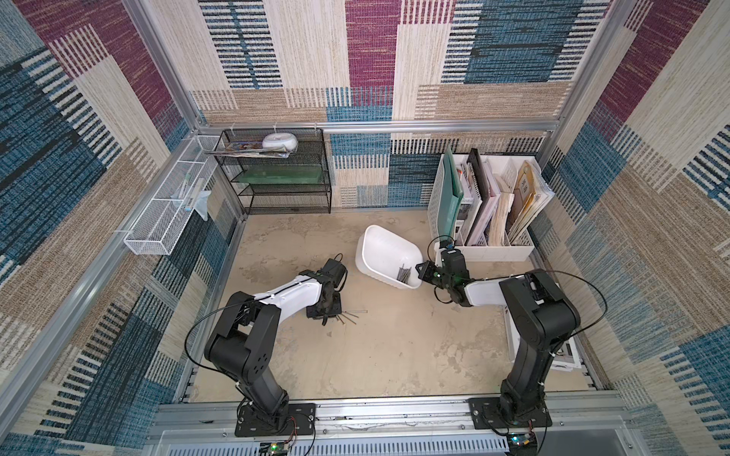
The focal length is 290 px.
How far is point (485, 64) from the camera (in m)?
0.83
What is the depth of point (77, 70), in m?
0.57
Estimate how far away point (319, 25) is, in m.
0.74
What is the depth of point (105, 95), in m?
0.63
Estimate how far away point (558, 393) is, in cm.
78.9
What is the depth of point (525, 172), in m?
1.02
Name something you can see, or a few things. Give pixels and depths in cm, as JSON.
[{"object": "black wire mesh shelf", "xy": [271, 171], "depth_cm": 108.9}, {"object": "magazines on black shelf", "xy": [281, 146], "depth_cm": 80.7}, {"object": "green tray in shelf", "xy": [283, 175], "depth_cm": 97.0}, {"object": "green folder in organizer", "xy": [451, 192], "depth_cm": 84.0}, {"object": "black binder in organizer", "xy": [474, 160], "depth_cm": 94.3}, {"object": "brown envelopes in organizer", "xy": [533, 194], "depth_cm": 90.7}]
